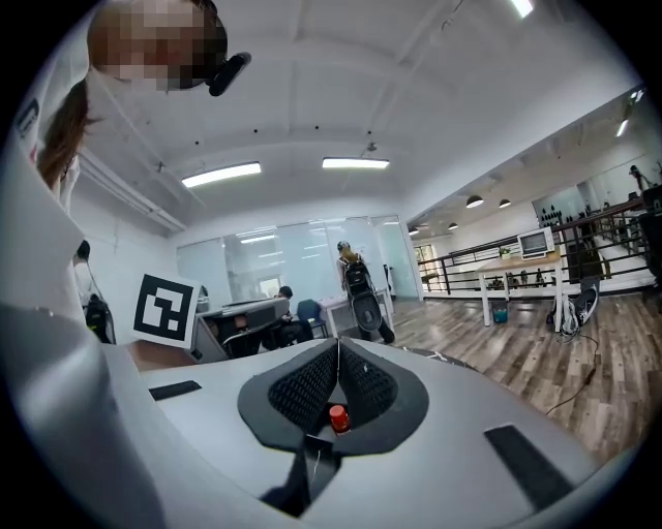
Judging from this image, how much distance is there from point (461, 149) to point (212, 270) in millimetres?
5172

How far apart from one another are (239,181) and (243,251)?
5.179 feet

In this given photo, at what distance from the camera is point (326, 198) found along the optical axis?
3357 millimetres

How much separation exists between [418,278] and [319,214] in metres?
2.848

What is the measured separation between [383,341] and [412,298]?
7.169 ft

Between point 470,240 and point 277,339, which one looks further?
point 470,240

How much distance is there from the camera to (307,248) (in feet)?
10.231

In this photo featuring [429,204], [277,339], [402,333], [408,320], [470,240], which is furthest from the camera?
[470,240]

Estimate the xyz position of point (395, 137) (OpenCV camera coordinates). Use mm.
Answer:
(1195, -2699, 2719)

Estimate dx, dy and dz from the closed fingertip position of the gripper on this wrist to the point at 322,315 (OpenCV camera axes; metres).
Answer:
(-0.312, 0.897, 2.637)

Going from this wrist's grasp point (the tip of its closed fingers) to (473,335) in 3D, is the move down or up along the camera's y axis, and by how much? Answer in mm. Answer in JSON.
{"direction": "down", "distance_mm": 810}

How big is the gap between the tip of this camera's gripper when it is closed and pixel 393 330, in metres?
2.539

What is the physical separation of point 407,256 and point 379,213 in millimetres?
1298

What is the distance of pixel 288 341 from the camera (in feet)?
6.290

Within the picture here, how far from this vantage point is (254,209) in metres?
2.915

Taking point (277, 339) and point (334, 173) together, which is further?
point (334, 173)

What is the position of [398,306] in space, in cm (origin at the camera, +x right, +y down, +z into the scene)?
(148.1, 108.2, 372.7)

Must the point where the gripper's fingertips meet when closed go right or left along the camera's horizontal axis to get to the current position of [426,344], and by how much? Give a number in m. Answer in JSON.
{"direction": "right", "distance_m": 1.078}

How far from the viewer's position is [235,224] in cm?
277.8

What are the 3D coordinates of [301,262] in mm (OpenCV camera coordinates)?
(-759, -9, 3045)

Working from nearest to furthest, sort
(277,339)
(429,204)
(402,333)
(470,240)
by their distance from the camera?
(277,339), (402,333), (429,204), (470,240)

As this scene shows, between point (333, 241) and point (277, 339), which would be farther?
point (333, 241)

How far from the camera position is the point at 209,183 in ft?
8.358

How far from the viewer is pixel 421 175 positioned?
3.025 meters

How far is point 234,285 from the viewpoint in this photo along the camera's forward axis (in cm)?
267.1

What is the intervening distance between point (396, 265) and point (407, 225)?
1114 mm

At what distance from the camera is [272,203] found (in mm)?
3026
